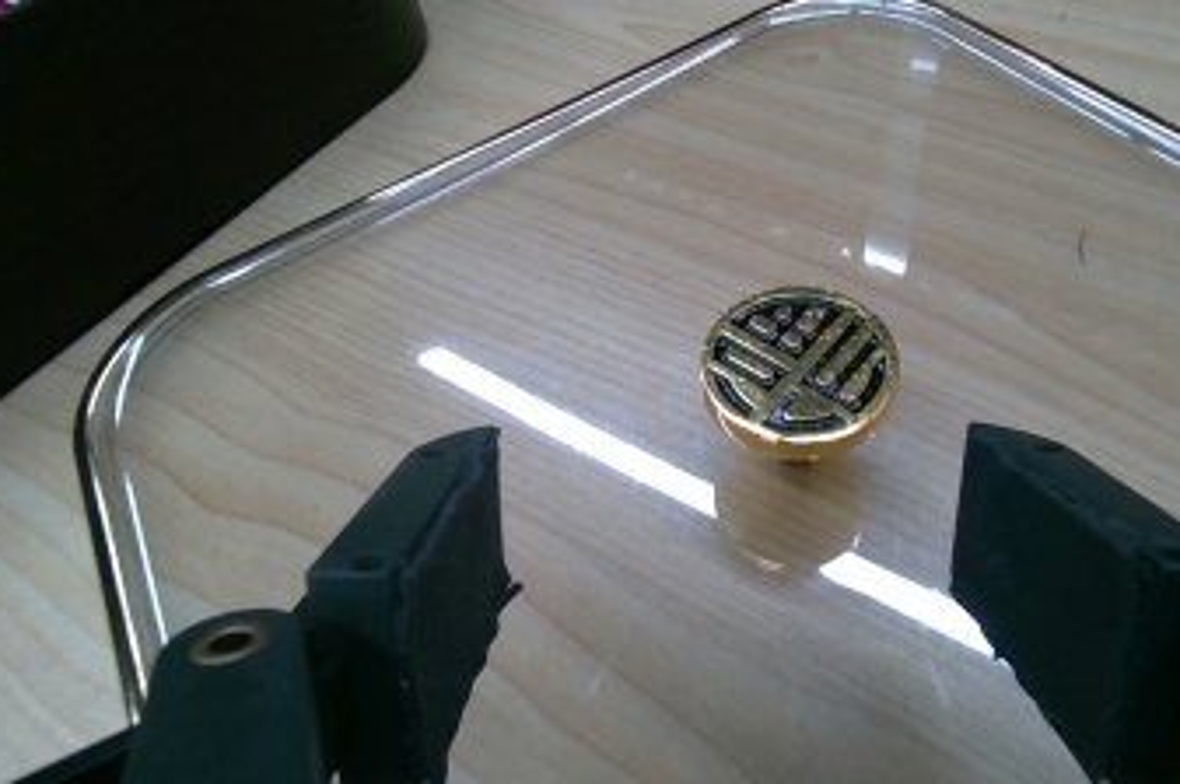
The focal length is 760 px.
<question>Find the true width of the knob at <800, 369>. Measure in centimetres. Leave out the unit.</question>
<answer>3.2</answer>
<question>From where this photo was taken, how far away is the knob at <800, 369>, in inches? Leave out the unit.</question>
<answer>4.9</answer>
